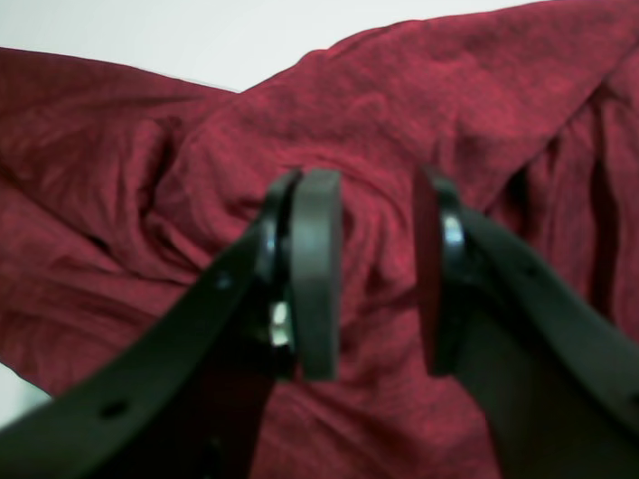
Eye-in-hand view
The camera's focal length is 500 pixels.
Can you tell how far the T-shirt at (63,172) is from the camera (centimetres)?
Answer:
27.4 cm.
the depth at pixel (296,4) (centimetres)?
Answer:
22.7 cm.
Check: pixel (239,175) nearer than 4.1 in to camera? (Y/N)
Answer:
N.
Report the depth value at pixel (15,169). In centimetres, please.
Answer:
28.8 cm.
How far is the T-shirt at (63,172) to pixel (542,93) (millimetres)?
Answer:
238 mm.
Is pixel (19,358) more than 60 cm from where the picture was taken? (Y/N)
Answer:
N.
